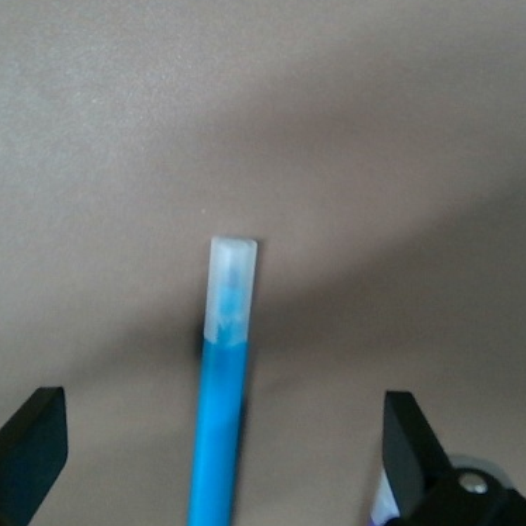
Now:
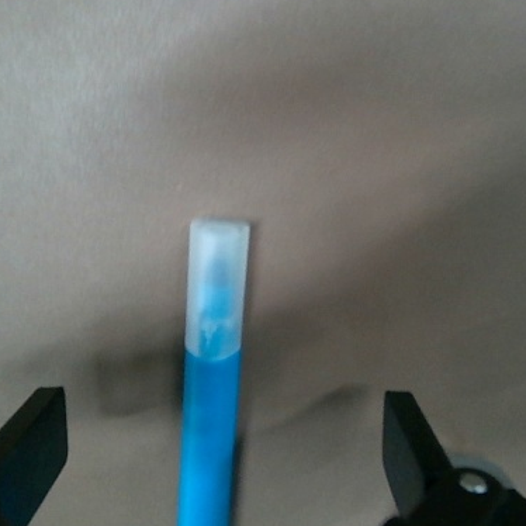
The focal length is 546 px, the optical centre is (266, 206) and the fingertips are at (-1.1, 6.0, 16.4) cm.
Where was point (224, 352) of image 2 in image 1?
[235, 340]
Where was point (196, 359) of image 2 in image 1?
[213, 346]
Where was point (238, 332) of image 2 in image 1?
[246, 326]
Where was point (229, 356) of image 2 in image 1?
[239, 343]
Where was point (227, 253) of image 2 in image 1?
[239, 264]
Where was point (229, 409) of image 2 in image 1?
[238, 385]
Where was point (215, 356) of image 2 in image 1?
[228, 343]
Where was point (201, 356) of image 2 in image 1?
[217, 343]
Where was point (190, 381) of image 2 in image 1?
[207, 362]
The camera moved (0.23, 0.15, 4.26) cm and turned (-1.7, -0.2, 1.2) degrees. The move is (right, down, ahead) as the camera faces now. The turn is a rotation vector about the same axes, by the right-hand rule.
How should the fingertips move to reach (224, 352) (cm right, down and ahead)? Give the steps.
In image 1: (235, 340)
Lens distortion: small
With the camera's turn undone = (235, 340) rotated by (1.7, 0.2, -1.2) degrees = (240, 324)
Disparity in y = 324 - 352 = -28 px
Pixels from centre = 324 - 206 = 118 px
Depth = (focal length * move down - pixels from centre * move ahead) / disparity = (546 * 0.15 - 118 * 4.26) / (-28) = (81.9 - 502.68) / (-28) = -420.78 / (-28) = 15.0 cm
Right of the camera = (x - centre x) * depth / focal length = (224 - 266) * 15.0 / 546 = -1.2 cm
Down from the camera = (y - centre y) * depth / focal length = (352 - 206) * 15.0 / 546 = 4.0 cm
From the fingertips = (right, down, depth) - fingertips = (-1.2, 4.0, 15.0) - (-1.1, 6.0, 16.4) = (-0.1, -2.0, -1.4) cm
Between the fingers? no
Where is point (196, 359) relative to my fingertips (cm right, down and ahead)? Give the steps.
In image 1: (213, 346)
Lens distortion: small
With the camera's turn undone = (213, 346) rotated by (1.7, 0.2, -1.2) degrees = (218, 330)
Disparity in y = 330 - 359 = -29 px
Pixels from centre = 330 - 206 = 124 px
Depth = (focal length * move down - pixels from centre * move ahead) / disparity = (546 * 0.15 - 124 * 4.26) / (-29) = (81.9 - 528.24) / (-29) = -446.34 / (-29) = 15.4 cm
Right of the camera = (x - centre x) * depth / focal length = (196 - 266) * 15.4 / 546 = -2.0 cm
Down from the camera = (y - centre y) * depth / focal length = (359 - 206) * 15.4 / 546 = 4.3 cm
From the fingertips = (right, down, depth) - fingertips = (-2.0, 4.3, 15.4) - (-1.1, 6.0, 16.4) = (-0.9, -1.7, -1.0) cm
Between the fingers? maybe
